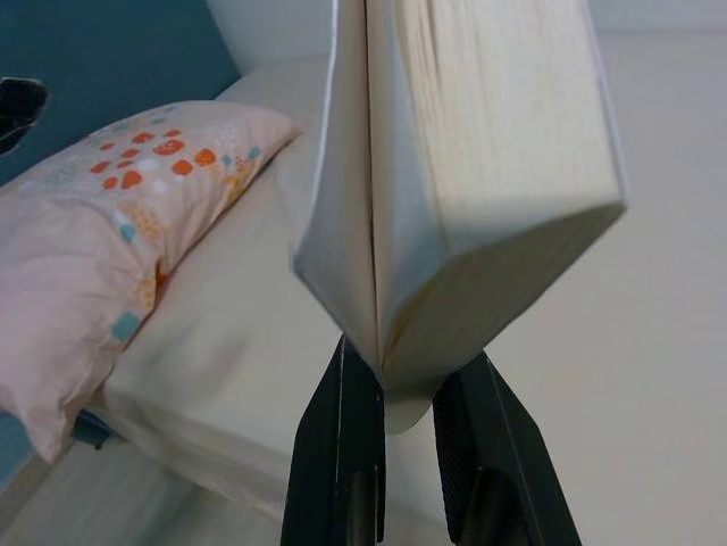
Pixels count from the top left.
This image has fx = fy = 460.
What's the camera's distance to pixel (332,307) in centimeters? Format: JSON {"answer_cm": 6.1}
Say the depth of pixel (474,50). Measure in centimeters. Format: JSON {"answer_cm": 5.3}
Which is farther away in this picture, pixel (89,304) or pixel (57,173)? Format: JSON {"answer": "pixel (57,173)"}
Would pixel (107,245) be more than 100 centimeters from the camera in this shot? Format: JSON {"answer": false}
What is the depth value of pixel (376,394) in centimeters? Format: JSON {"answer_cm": 7.5}
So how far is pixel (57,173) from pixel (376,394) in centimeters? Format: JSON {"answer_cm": 81.2}
